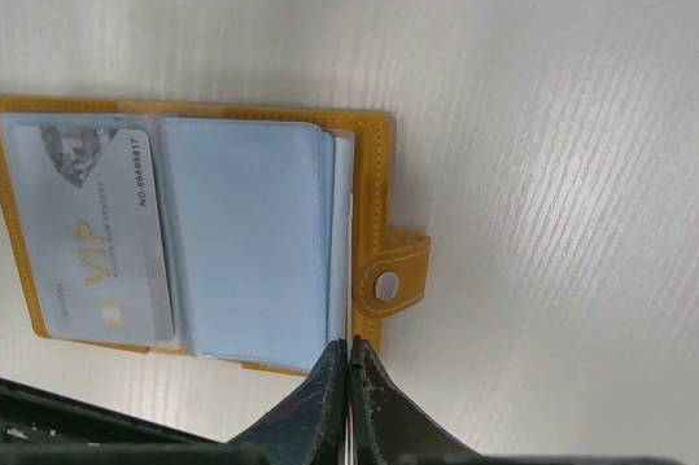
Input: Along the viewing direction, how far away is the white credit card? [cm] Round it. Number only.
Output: 19
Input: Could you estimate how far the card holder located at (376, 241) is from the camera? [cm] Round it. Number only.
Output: 18
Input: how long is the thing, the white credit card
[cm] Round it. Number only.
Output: 9
